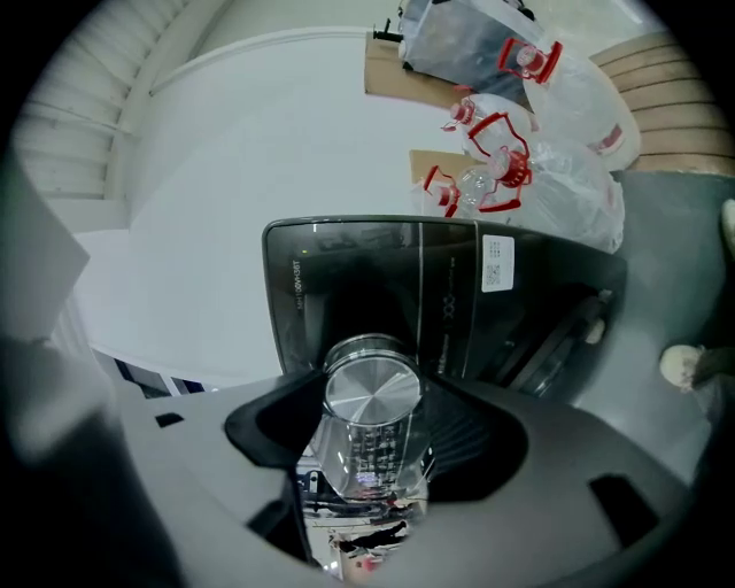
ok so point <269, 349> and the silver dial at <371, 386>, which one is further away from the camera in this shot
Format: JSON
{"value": "point <269, 349>"}

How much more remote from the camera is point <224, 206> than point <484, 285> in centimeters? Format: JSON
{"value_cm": 56.1}

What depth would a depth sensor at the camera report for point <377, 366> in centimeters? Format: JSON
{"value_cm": 8.8}

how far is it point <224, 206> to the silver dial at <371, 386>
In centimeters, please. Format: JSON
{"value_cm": 105.8}

